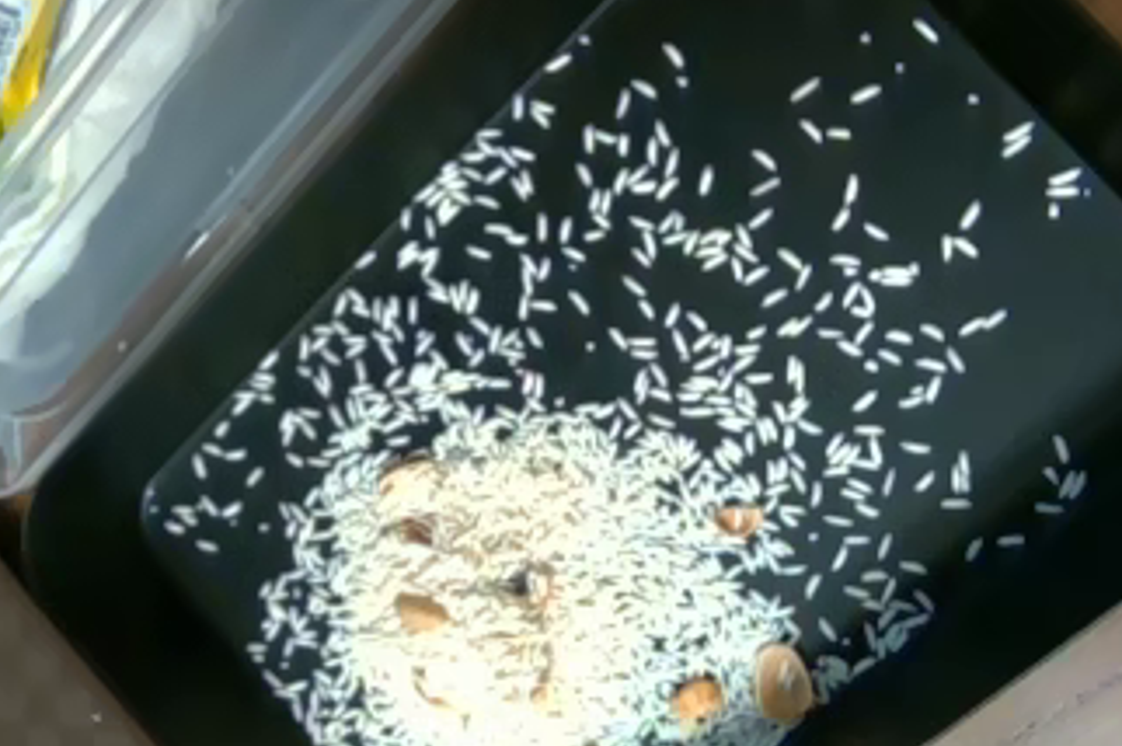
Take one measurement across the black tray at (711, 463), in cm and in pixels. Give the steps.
Physical size ≈ 20.5 cm
Endpoints: (391, 88), (938, 729)
Size in the image = √((938 - 391)² + (729 - 88)²) = 843 px
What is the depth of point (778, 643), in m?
0.282
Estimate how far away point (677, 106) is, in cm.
27.3
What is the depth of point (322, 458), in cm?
31.1
